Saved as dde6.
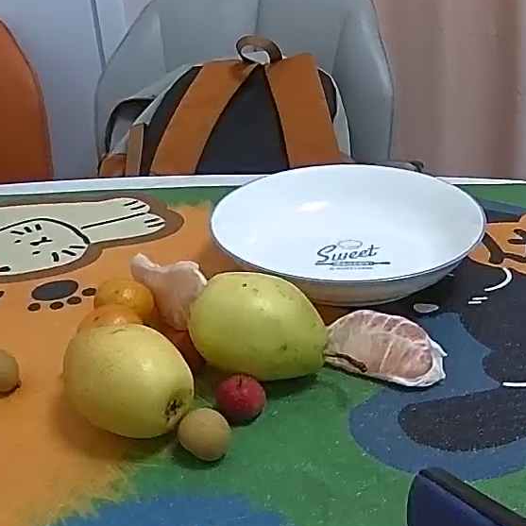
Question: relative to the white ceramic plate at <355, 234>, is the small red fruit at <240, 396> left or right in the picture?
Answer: left

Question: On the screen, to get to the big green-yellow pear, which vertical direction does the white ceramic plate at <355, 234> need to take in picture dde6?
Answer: down

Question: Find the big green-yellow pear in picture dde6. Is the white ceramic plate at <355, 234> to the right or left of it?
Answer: right

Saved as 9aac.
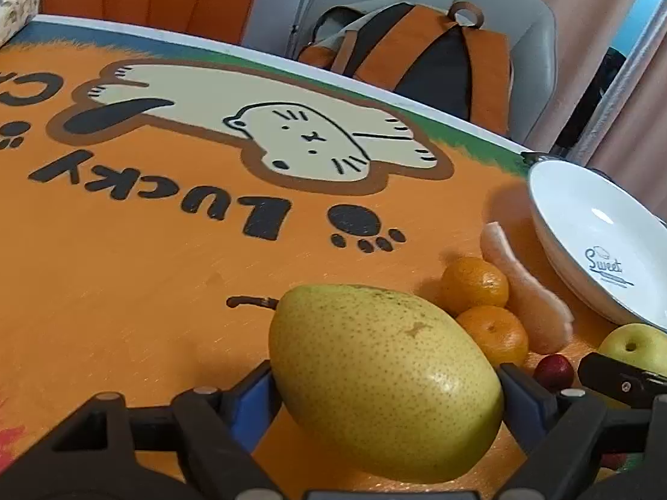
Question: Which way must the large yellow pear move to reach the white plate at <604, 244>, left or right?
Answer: right

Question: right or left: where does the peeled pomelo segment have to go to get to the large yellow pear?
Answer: left

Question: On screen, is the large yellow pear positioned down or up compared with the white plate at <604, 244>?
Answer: down

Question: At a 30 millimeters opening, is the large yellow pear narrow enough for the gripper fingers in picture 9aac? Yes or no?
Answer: No

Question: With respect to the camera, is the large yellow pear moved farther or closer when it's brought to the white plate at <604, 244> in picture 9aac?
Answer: farther

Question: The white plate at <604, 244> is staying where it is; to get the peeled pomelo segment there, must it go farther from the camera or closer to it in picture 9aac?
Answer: farther

